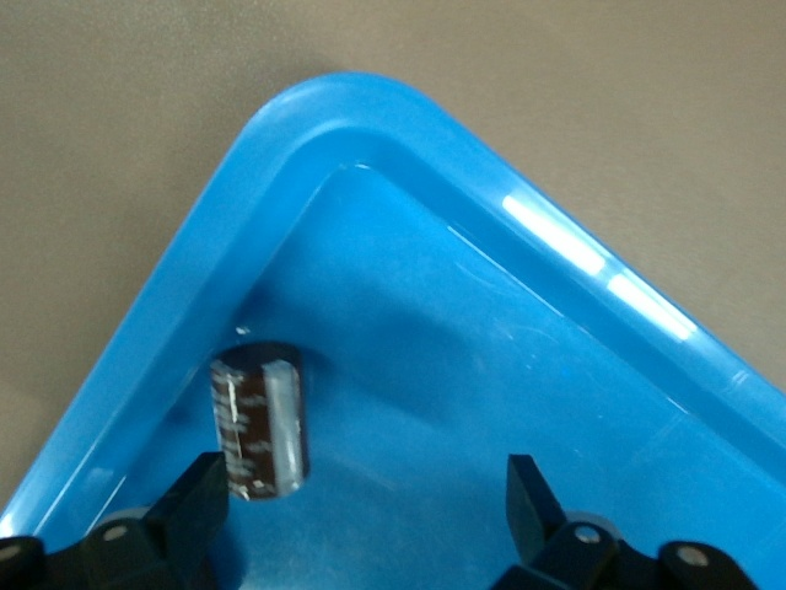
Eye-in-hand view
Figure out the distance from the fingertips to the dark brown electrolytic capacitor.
1.8 inches.
